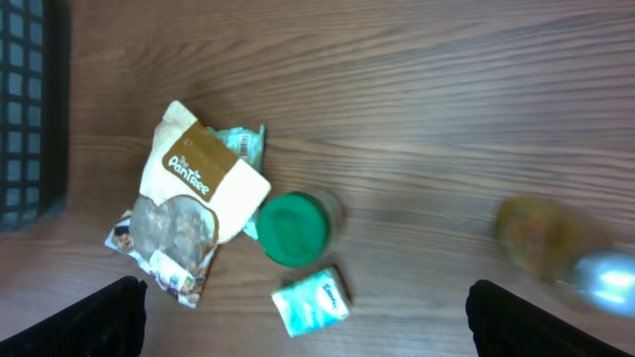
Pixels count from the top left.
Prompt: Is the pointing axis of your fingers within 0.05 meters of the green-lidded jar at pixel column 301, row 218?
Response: No

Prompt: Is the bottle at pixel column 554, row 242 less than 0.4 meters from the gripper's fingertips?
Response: Yes

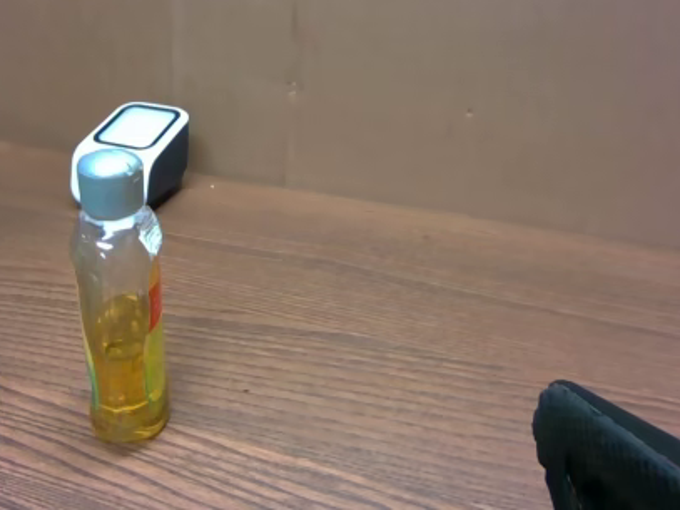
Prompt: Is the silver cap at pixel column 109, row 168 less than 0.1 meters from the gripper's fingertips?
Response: No

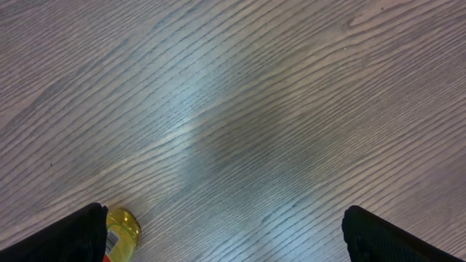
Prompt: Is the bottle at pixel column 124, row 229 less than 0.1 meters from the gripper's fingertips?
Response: No

